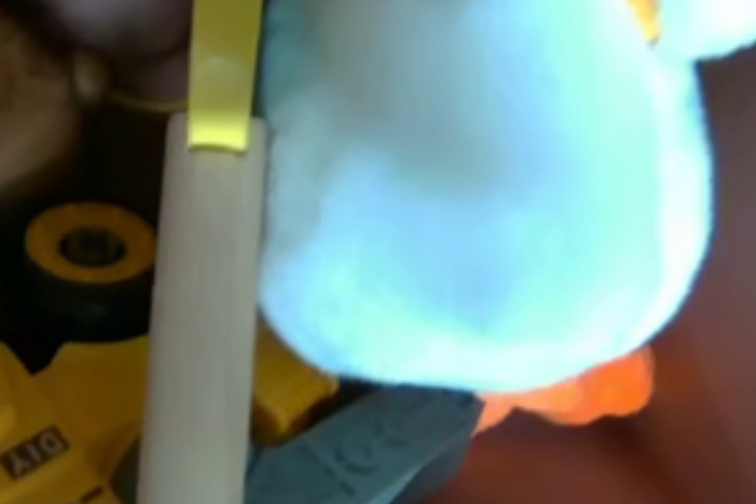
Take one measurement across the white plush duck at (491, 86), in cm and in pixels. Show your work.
Physical size ≈ 5.7 cm
Opposite edges: (264, 63), (704, 108)
Size in the image = √((704 − 264)² + (108 − 63)²) = 442 px
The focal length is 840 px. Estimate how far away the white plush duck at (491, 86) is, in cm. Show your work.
Depth = focal length × physical size ÷ size in the image = 840 × 5.7 ÷ 442 = 10.8 cm
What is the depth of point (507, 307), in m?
0.11
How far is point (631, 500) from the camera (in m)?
0.17
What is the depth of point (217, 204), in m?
0.11
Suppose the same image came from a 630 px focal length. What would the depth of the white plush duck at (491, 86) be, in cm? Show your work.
Depth = focal length × physical size ÷ size in the image = 630 × 5.7 ÷ 442 = 8.1 cm
